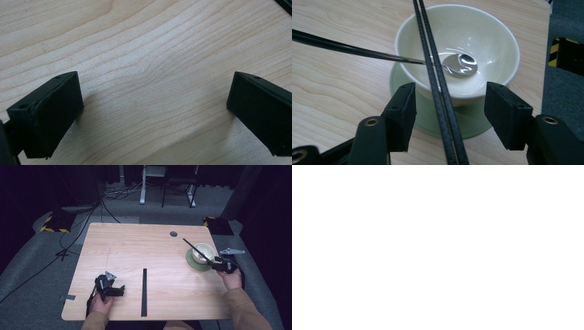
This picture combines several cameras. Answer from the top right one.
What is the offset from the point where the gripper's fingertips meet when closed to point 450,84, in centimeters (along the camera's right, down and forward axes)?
(0.7, -0.4, 7.2)

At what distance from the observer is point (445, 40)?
0.197 metres

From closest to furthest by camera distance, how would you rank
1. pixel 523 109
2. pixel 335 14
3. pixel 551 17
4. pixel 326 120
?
1. pixel 523 109
2. pixel 326 120
3. pixel 335 14
4. pixel 551 17

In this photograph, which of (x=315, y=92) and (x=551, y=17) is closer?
(x=315, y=92)

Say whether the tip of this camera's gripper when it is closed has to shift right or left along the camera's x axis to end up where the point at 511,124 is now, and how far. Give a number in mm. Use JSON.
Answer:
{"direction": "right", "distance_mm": 26}

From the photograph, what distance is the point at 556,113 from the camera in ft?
2.891

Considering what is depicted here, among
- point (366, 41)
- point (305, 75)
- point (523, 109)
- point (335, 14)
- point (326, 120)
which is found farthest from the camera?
point (335, 14)

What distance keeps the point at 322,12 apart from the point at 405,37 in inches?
8.46

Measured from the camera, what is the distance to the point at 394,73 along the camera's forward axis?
0.206 m

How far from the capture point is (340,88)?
0.632ft

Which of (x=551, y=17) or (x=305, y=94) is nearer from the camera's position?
(x=305, y=94)

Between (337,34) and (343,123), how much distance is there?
153 millimetres

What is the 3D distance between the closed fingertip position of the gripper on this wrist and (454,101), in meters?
0.018

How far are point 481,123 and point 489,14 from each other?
126mm

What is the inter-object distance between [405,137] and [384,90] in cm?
13.6

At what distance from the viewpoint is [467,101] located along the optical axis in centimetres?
12.7

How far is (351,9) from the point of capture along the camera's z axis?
27.1 cm

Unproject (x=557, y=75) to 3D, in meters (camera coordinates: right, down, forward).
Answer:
(0.822, -0.049, 1.020)

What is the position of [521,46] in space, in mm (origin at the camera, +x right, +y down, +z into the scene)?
(138, -60, 247)

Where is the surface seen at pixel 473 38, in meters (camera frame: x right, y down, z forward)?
(0.046, -0.056, 0.193)

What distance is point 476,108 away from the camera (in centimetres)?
18.5

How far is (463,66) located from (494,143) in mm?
97

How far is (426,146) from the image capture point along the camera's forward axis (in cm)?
16.5

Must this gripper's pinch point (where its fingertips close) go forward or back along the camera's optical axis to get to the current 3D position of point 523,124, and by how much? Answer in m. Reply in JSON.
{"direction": "back", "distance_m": 0.043}

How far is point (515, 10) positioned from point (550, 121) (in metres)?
0.301

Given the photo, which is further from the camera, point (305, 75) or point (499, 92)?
point (305, 75)

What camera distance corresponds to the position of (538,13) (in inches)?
11.64
